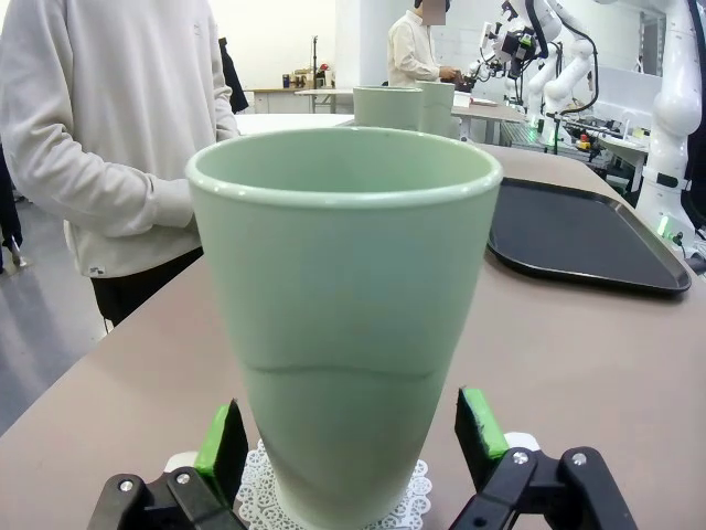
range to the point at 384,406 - 0.11m
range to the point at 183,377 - 0.25m
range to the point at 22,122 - 0.35m
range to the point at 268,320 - 0.09m
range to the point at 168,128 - 0.53m
